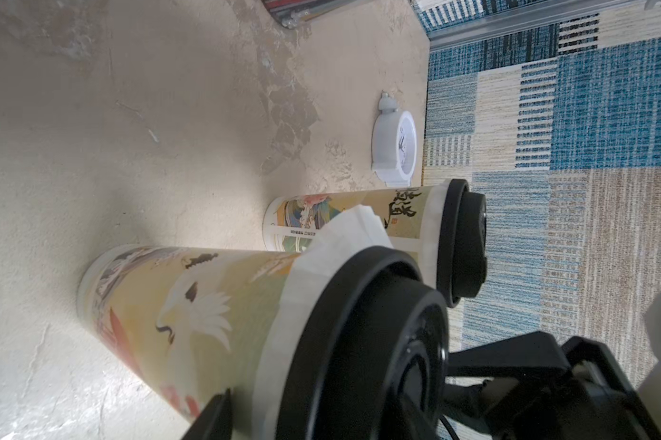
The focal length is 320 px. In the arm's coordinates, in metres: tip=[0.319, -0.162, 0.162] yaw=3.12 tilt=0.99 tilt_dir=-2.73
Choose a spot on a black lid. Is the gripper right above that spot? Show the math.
Black lid: at (364, 373)
Spot straight below the gripper: (88, 304)
Offset right in the picture ≈ -0.004 m
Offset up in the picture ≈ 0.020 m, ignoring height (the point only appears below the landing spot because of the viewpoint)
Picture right, in the arm's axes = (cos(yaw), sin(yaw)) = (cos(3.12), sin(3.12)) = (-1.000, 0.022)
Picture up, in the arm's axes = (-sin(yaw), cos(yaw)) = (-0.022, -1.000)
Move = offset right × picture right + offset up × picture up = -0.004 × (-1.000, 0.022) + 0.020 × (-0.022, -1.000) = (0.004, -0.020) m
New position = tip + move = (0.319, -0.162) + (0.004, -0.020) = (0.323, -0.182) m
Length of the move = √(0.004² + (-0.020)²) = 0.02040 m
Lined up (within 0.02 m)? 0.02040 ≥ 0.02, so no
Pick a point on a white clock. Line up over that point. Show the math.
White clock: at (393, 144)
Spot straight below the gripper: (88, 304)
Offset right in the picture ≈ 0.395 m
Offset up in the picture ≈ 0.129 m
Picture right, in the arm's axes = (cos(yaw), sin(yaw)) = (cos(3.12), sin(3.12)) = (-1.000, 0.022)
Picture up, in the arm's axes = (-sin(yaw), cos(yaw)) = (-0.022, -1.000)
Move = offset right × picture right + offset up × picture up = 0.395 × (-1.000, 0.022) + 0.129 × (-0.022, -1.000) = (-0.398, -0.120) m
New position = tip + move = (0.319, -0.162) + (-0.398, -0.120) = (-0.079, -0.282) m
Length of the move = √((-0.398)² + (-0.120)²) = 0.416 m
Lined up to begin with (within 0.02 m)? 0.416 ≥ 0.02, so no
